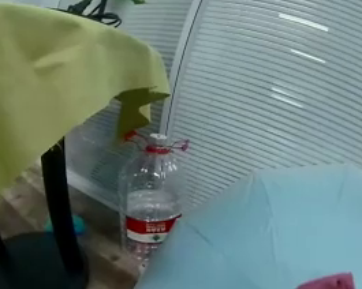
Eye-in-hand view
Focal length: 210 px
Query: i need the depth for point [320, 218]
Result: ~289 mm.
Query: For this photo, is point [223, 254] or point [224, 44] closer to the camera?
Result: Point [223, 254].
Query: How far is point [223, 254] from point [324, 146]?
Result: ~549 mm.
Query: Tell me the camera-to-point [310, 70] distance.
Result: ~640 mm.
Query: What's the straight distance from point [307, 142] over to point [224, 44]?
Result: ~485 mm.
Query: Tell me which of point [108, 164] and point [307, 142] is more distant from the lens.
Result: Point [108, 164].
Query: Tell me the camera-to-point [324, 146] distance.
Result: ~618 mm.
